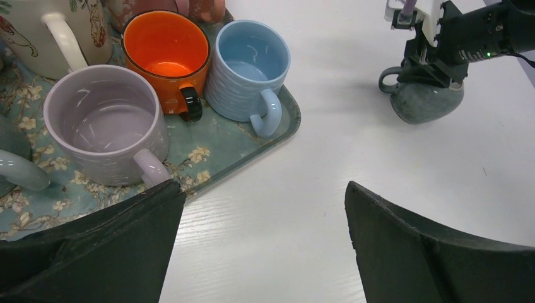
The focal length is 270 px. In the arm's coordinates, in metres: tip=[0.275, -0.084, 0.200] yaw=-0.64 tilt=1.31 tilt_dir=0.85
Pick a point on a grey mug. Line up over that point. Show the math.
Grey mug: pixel (21, 173)
Going straight down, the gripper lands at: (219, 231)
Offset right in the image: about -0.173 m
Offset up in the image: about 0.027 m
Image right, in the arm's axes = (cos(yaw), sin(yaw)) = (cos(-0.64), sin(-0.64)) = (0.802, -0.597)
Image up, in the arm's axes = (-sin(yaw), cos(yaw)) = (0.597, 0.802)
Move = offset right * image right + offset up * image up = -0.173 * (0.802, -0.597) + 0.027 * (0.597, 0.802) = (-0.123, 0.125) m
New position = tip + move = (0.275, -0.084) + (-0.123, 0.125) = (0.152, 0.041) m
Length of the move = sqrt((-0.123)^2 + 0.125^2) = 0.175 m
Lined up already (within 0.02 m)? 0.175 >= 0.02, so no
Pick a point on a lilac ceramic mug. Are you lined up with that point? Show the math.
Lilac ceramic mug: pixel (103, 115)
Going straight down, the gripper lands at: (219, 231)
Offset right in the image: about -0.146 m
Offset up in the image: about 0.119 m
Image right, in the arm's axes = (cos(yaw), sin(yaw)) = (cos(-0.64), sin(-0.64)) = (0.802, -0.597)
Image up, in the arm's axes = (-sin(yaw), cos(yaw)) = (0.597, 0.802)
Move = offset right * image right + offset up * image up = -0.146 * (0.802, -0.597) + 0.119 * (0.597, 0.802) = (-0.046, 0.183) m
New position = tip + move = (0.275, -0.084) + (-0.046, 0.183) = (0.229, 0.099) m
Length of the move = sqrt((-0.046)^2 + 0.183^2) = 0.189 m
Lined up (within 0.02 m)? 0.189 >= 0.02, so no
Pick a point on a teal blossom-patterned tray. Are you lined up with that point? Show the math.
Teal blossom-patterned tray: pixel (216, 144)
Going straight down, the gripper lands at: (219, 231)
Offset right in the image: about -0.014 m
Offset up in the image: about 0.106 m
Image right, in the arm's axes = (cos(yaw), sin(yaw)) = (cos(-0.64), sin(-0.64)) = (0.802, -0.597)
Image up, in the arm's axes = (-sin(yaw), cos(yaw)) = (0.597, 0.802)
Move = offset right * image right + offset up * image up = -0.014 * (0.802, -0.597) + 0.106 * (0.597, 0.802) = (0.052, 0.093) m
New position = tip + move = (0.275, -0.084) + (0.052, 0.093) = (0.327, 0.009) m
Length of the move = sqrt(0.052^2 + 0.093^2) = 0.107 m
Lined up (within 0.02 m)? 0.107 >= 0.02, so no
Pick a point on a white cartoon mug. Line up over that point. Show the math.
White cartoon mug: pixel (54, 31)
Going straight down, the gripper lands at: (219, 231)
Offset right in the image: about -0.171 m
Offset up in the image: about 0.148 m
Image right, in the arm's axes = (cos(yaw), sin(yaw)) = (cos(-0.64), sin(-0.64)) = (0.802, -0.597)
Image up, in the arm's axes = (-sin(yaw), cos(yaw)) = (0.597, 0.802)
Move = offset right * image right + offset up * image up = -0.171 * (0.802, -0.597) + 0.148 * (0.597, 0.802) = (-0.049, 0.221) m
New position = tip + move = (0.275, -0.084) + (-0.049, 0.221) = (0.226, 0.137) m
Length of the move = sqrt((-0.049)^2 + 0.221^2) = 0.226 m
Lined up already (within 0.02 m)? 0.226 >= 0.02, so no
